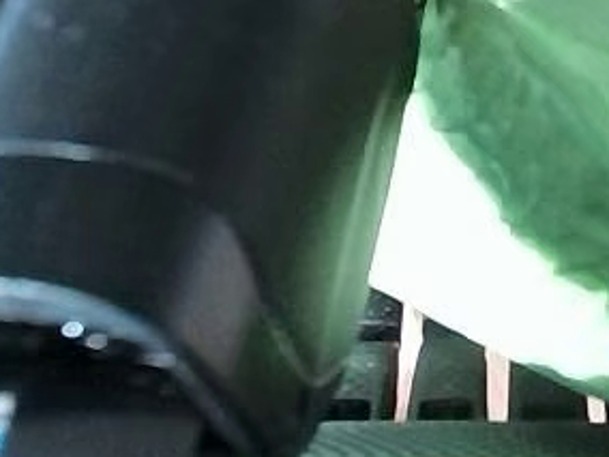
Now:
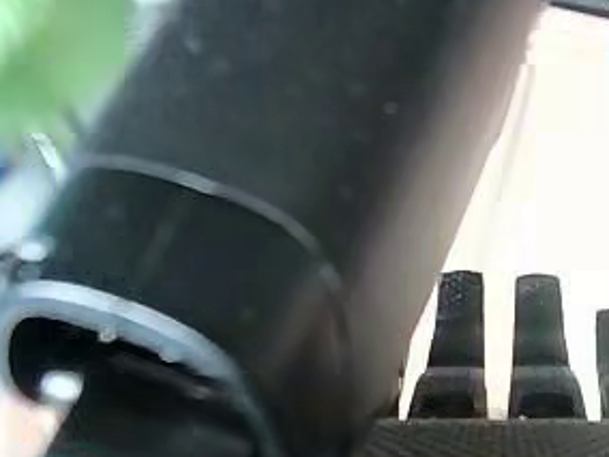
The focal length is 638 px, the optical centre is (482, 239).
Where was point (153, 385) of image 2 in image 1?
on the gripper
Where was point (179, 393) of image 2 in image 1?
on the gripper
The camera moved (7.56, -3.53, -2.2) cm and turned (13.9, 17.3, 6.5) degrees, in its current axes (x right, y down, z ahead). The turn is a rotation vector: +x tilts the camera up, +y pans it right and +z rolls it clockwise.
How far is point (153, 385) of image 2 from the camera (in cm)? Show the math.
Same point in image 1: it moves with the camera, so can't triangulate
Depth ≈ 5.3 cm
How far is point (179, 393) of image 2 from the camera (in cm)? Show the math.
Same point in image 1: it moves with the camera, so can't triangulate
Depth ≈ 5.3 cm
